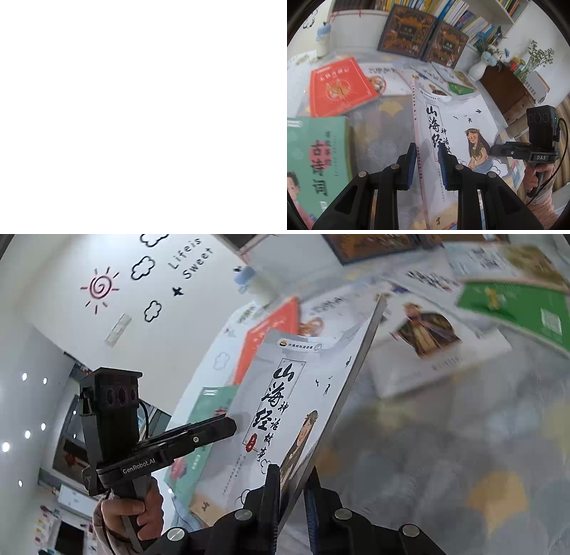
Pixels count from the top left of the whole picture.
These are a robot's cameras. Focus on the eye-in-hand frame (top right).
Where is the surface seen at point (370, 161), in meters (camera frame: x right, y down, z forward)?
(-0.094, 0.071, 0.152)

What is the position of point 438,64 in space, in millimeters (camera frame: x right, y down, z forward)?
(53, -263, 488)

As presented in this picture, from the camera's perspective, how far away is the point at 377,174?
0.07m

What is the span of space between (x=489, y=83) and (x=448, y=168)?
75.1 cm

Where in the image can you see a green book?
(313, 152)

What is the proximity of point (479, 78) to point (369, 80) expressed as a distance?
0.62 m

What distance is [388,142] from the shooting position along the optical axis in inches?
7.34

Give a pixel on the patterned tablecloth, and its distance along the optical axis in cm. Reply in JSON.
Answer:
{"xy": [386, 131], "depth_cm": 19.6}

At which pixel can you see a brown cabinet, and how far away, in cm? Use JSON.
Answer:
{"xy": [506, 92], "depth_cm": 53.8}

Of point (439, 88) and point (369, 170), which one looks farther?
point (439, 88)

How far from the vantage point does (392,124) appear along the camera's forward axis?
0.21 m

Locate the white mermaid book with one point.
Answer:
(456, 127)

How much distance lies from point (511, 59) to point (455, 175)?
3.443 feet

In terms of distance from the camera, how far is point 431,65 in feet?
1.52

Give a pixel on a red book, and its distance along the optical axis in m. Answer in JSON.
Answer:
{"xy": [340, 88], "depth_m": 0.183}

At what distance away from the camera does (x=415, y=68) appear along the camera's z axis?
368mm

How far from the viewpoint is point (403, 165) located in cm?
8.2

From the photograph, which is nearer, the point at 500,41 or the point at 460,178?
the point at 460,178

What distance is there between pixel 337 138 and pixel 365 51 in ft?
1.31

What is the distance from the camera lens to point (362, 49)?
33.9 centimetres

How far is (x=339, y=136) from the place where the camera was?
0.12 metres

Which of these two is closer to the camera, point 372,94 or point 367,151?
point 367,151
